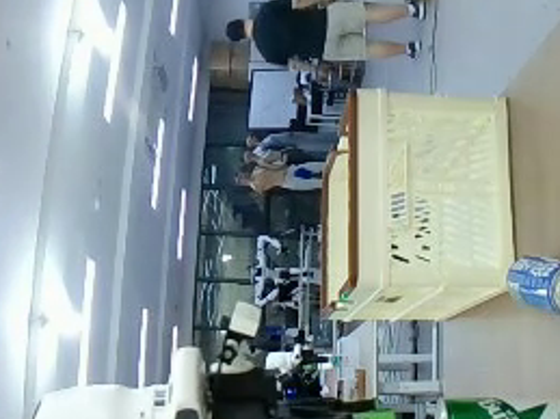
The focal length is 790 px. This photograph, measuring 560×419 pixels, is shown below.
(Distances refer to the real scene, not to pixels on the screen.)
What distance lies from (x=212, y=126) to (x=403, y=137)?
13.041 ft

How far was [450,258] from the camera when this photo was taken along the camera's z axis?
2.699ft

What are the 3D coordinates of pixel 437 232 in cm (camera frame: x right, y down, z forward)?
(16.8, 2.4, 82.9)

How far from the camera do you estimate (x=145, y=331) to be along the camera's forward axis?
4595 millimetres

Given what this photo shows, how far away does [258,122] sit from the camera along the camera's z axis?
4737 mm

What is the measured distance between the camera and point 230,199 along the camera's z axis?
15.484ft

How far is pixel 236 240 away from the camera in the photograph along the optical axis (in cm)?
469.8

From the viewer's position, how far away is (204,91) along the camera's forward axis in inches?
185.30

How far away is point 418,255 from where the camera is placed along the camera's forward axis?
82.0cm

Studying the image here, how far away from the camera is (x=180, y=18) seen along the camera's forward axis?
4.757 metres

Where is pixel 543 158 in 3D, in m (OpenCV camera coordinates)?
(0.286, -0.057, 0.823)

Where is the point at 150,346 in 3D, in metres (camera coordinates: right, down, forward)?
(-0.782, 0.807, 4.592)

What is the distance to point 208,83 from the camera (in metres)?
4.721
